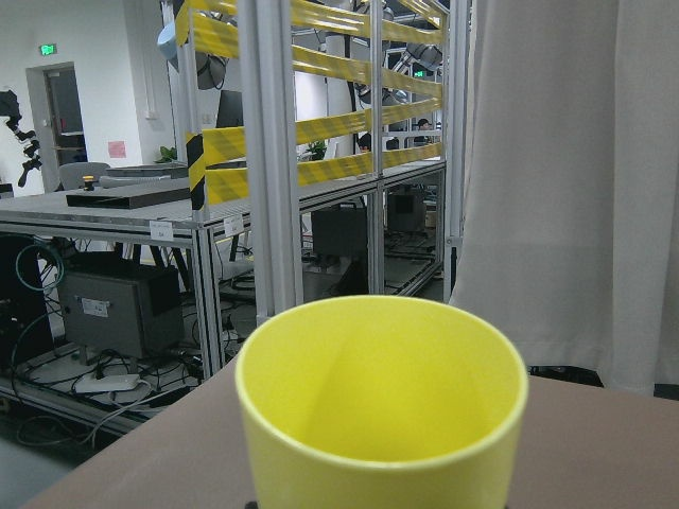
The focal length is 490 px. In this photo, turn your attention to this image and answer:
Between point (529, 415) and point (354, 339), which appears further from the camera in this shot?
point (529, 415)

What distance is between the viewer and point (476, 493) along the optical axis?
9.8cm

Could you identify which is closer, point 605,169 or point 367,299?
point 367,299

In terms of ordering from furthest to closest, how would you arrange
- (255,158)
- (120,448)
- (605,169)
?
(605,169)
(255,158)
(120,448)

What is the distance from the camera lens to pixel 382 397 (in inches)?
6.48

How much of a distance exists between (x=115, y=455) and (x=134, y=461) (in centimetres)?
1.4

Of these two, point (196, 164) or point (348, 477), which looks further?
point (196, 164)

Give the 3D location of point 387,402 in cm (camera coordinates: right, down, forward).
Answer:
(1.6, 4.9, 16.4)

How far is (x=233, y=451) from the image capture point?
290 millimetres

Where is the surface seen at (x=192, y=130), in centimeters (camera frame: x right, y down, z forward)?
(-36.5, -31.2, 122.4)

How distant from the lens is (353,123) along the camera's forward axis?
207.4 cm

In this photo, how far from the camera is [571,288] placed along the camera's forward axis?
2.968 feet

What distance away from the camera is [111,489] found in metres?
0.262

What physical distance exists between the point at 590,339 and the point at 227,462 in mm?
828

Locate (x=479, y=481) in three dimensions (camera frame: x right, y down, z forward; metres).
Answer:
(0.028, 0.045, 0.097)

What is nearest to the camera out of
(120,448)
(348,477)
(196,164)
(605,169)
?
(348,477)

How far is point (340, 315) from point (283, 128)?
263 mm

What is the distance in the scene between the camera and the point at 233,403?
1.110ft

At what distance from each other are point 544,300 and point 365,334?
0.851 metres

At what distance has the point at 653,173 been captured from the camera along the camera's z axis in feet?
2.394

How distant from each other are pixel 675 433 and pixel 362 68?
2.042 m

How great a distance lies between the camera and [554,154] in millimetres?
874

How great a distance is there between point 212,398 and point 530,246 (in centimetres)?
73.2
